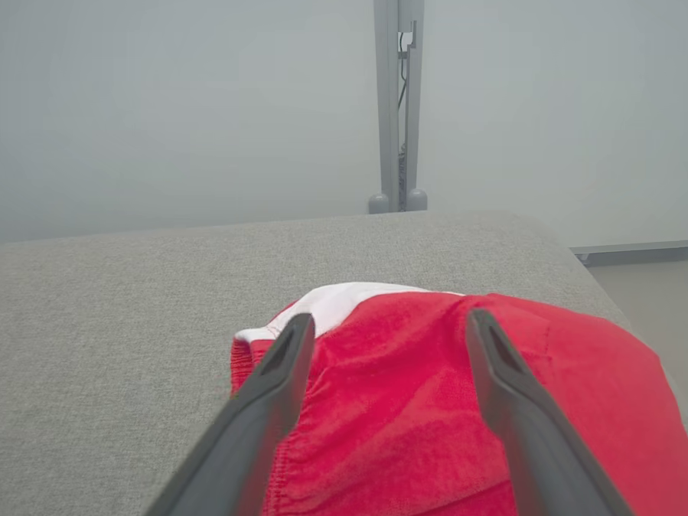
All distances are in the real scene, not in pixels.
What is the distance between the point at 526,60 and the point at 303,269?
0.478 metres

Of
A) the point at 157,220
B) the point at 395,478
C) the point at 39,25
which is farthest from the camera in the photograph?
the point at 157,220

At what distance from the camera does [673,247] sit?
777 millimetres

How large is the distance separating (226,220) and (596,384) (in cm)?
61.6

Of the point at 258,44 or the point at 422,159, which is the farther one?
the point at 422,159

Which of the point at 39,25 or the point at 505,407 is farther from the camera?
the point at 39,25

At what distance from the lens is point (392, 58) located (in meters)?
0.536

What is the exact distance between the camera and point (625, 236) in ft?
2.493

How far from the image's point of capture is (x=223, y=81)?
0.548 metres

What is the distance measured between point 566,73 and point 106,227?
2.638 feet

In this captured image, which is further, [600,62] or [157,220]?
[157,220]

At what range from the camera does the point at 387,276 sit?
0.324 m

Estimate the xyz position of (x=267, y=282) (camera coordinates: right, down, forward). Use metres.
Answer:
(-0.064, 0.021, 0.330)

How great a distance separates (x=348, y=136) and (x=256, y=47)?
17.5cm

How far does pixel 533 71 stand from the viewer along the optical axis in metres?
0.544

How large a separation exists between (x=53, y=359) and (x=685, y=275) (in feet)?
3.731

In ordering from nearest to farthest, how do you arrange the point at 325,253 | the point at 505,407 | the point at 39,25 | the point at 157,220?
the point at 505,407 → the point at 325,253 → the point at 39,25 → the point at 157,220

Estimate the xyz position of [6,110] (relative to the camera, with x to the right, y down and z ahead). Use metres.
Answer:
(-0.475, -0.208, 0.561)

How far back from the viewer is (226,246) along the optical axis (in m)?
0.383

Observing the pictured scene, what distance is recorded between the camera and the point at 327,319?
0.700 ft

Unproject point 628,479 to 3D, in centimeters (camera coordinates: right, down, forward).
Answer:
(13.8, 10.8, 16.5)

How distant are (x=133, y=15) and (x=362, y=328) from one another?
532 mm

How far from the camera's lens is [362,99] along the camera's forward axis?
0.566 meters
